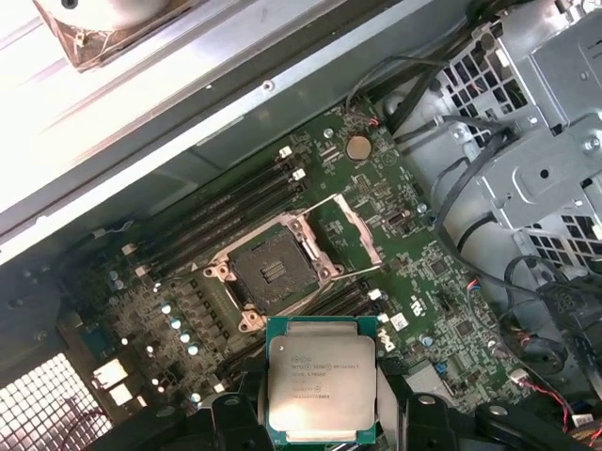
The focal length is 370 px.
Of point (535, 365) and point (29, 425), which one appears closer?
point (29, 425)

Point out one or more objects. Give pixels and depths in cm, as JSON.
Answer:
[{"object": "motherboard", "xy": [442, 283], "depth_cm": 32.2}, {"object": "drive cage", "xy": [546, 113], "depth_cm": 23.6}, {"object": "socket", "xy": [274, 272], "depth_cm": 31.5}, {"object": "cpu", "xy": [322, 377], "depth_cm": 14.4}]

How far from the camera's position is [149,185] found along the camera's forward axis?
0.230 m

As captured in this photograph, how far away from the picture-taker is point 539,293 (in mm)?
278

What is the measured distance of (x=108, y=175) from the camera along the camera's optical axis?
0.529 ft

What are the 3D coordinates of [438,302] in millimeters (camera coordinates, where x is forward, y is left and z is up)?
(322, -120, -62)

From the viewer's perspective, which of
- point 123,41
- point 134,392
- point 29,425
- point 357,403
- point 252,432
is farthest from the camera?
point 123,41

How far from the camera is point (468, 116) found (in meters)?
0.307

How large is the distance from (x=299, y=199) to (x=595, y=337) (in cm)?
23.4

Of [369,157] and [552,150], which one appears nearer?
[552,150]

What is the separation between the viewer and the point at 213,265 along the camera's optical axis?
313 mm

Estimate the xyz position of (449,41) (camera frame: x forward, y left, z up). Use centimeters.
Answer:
(30.1, -12.1, 15.4)

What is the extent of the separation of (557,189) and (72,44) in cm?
39.5

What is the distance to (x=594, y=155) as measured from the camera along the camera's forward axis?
0.236m

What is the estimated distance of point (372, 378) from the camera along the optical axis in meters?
0.144

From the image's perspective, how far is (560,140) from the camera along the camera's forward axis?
9.23 inches

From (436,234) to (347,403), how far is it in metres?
0.195

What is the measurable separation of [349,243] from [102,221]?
0.189m
